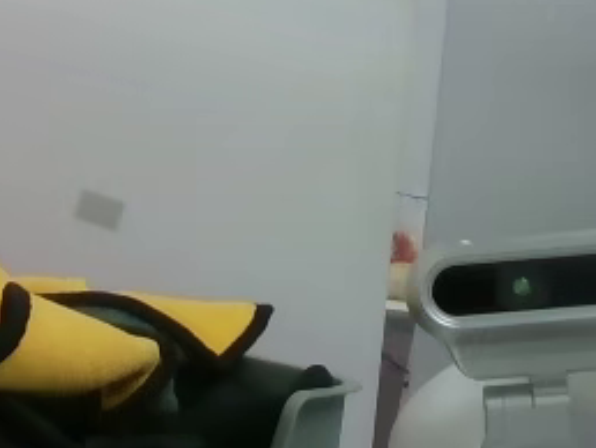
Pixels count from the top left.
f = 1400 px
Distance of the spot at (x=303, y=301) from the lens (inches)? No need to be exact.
35 in
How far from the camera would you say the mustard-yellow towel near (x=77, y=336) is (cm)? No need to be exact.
54 cm
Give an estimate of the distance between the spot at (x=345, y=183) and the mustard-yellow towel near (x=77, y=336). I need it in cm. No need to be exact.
37 cm
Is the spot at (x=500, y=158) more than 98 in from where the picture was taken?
No
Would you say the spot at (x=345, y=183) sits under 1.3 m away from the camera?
Yes
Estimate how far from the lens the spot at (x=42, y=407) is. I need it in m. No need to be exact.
0.54 m
